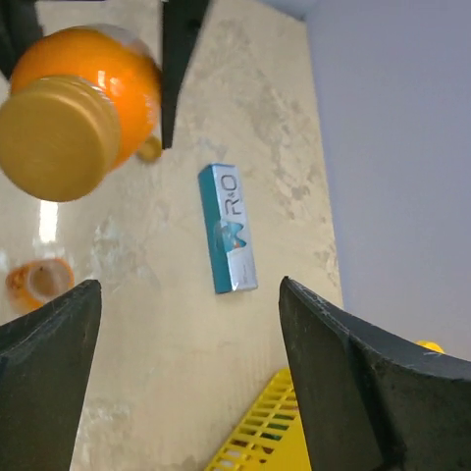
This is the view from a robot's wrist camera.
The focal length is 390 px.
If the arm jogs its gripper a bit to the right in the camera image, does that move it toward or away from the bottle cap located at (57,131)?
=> away from
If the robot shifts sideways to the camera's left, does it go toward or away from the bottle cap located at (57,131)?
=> toward
